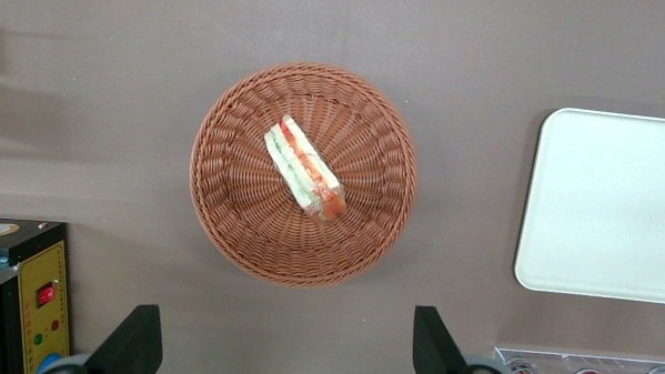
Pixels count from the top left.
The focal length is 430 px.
the basket at (221, 219) sideways correction (cm; count right as positive): -12
forward gap from the fingertips along the gripper's axis to the sandwich at (304, 171) (cm): 35
the basket at (221, 219) observed depth (cm): 59
